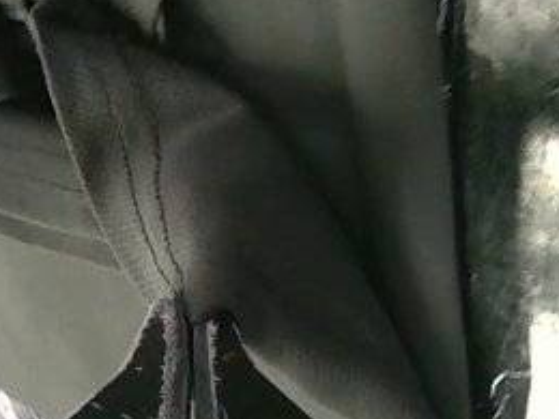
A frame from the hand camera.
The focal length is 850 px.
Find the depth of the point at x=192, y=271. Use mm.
roughly 146 mm
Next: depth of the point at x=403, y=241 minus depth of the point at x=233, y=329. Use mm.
roughly 47 mm
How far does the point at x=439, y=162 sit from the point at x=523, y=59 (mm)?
roughly 26 mm
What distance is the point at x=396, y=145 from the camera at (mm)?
roughly 160 mm
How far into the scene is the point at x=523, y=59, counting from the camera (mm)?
roughly 137 mm
